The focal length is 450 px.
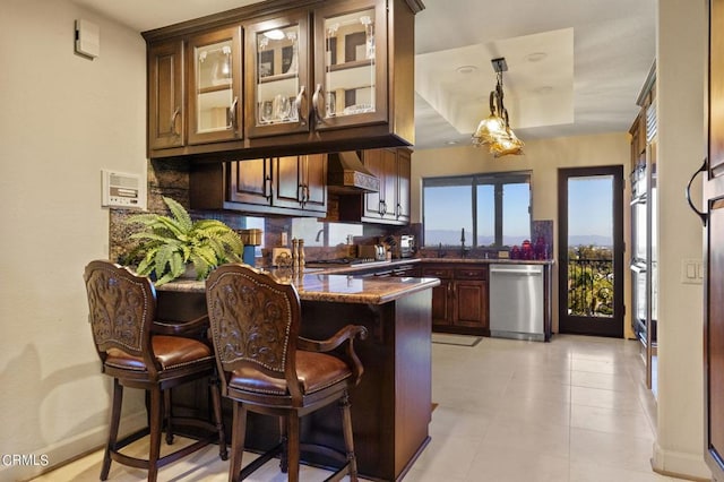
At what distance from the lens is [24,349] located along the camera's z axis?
7.41 ft

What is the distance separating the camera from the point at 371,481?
2188 mm

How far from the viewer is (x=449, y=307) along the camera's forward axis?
577cm

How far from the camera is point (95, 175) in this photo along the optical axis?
2584 mm

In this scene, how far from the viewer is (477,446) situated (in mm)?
2578

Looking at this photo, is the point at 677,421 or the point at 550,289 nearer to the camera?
the point at 677,421

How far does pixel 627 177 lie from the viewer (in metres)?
5.45

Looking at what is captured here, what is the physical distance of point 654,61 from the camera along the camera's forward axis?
329 cm

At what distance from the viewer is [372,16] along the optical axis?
7.31 feet

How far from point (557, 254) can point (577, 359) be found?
5.52ft

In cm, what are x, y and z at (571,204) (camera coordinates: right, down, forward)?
(267, -47, 579)

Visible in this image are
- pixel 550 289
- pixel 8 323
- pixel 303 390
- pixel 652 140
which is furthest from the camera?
pixel 550 289

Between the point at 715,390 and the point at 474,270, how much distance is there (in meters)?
4.54

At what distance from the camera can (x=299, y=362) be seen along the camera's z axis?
1.86 meters

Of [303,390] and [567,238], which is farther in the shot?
[567,238]

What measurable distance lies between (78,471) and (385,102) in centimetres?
242

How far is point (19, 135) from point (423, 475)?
260 cm

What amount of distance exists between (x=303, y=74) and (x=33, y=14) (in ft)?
4.51

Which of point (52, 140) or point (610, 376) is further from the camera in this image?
point (610, 376)

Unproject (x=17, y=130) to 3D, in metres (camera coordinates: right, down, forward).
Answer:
(-1.68, -0.54, 2.22)

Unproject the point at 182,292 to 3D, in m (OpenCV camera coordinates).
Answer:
(-1.03, 0.29, 2.60)

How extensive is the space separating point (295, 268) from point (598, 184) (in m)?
4.07

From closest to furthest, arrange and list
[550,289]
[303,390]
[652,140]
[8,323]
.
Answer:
1. [303,390]
2. [8,323]
3. [652,140]
4. [550,289]
